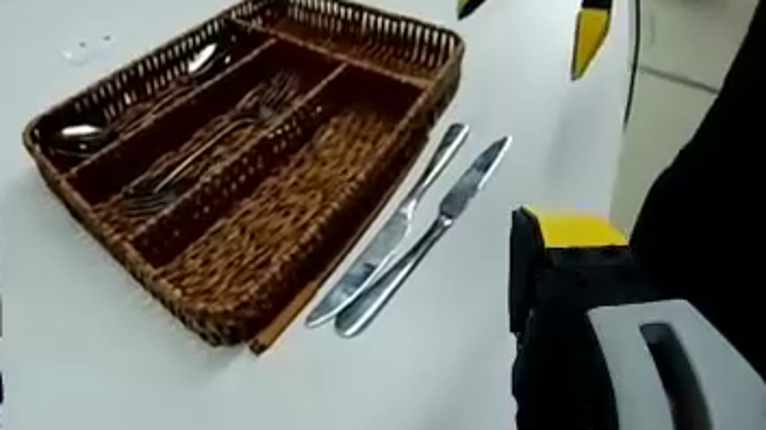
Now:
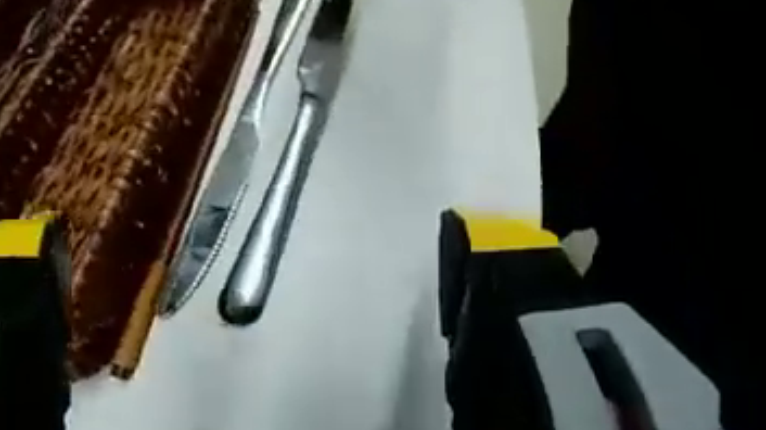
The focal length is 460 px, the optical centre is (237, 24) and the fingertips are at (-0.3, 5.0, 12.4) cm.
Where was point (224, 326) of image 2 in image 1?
[340, 336]
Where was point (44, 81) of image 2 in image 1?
[267, 139]
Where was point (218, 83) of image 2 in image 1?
[389, 180]
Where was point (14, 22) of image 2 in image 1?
[237, 87]
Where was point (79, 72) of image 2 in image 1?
[289, 141]
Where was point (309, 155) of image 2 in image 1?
[431, 245]
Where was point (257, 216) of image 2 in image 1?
[386, 273]
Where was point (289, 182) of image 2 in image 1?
[415, 258]
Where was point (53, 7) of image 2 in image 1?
[272, 86]
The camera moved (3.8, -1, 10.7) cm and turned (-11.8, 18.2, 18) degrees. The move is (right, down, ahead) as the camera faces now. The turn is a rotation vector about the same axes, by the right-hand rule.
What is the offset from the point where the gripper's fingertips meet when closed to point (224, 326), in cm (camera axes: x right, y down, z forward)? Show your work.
In image 1: (340, 336)
Lens distortion: significant, but it mostly cancels in the depth
Without the rotation = (340, 336) rotated by (11.8, -18.2, -18) degrees = (256, 186)
Shift in y = 186 - 326 = -140 px
Pixels from centre = 186 - 24 = 162 px
Depth = (focal length * move down - pixels from centre * move ahead) / shift = (460 * (-1) - 162 * 10.7) / (-140) = (-460 - 1733.4) / (-140) = -2193.4 / (-140) = 15.7 cm
Right of the camera ~ -0.5 cm
Down from the camera ~ 12.2 cm
Offset = (right, down, depth) - fingertips = (-0.5, 12.2, 15.7) - (-0.3, 5.0, 12.4) = (-0.2, 7.2, 3.3) cm
If I closed now, would that point be between the fingertips? no
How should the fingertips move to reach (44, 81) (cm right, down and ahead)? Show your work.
In image 1: (267, 139)
Lens distortion: too large to triangulate
Estimated depth ~ 24.3 cm
Right of the camera ~ -10.9 cm
Down from the camera ~ 3.2 cm
Offset = (right, down, depth) - fingertips = (-10.9, 3.2, 24.3) - (-0.3, 5.0, 12.4) = (-10.6, -1.8, 11.9) cm
If I closed now, would that point be between the fingertips? no
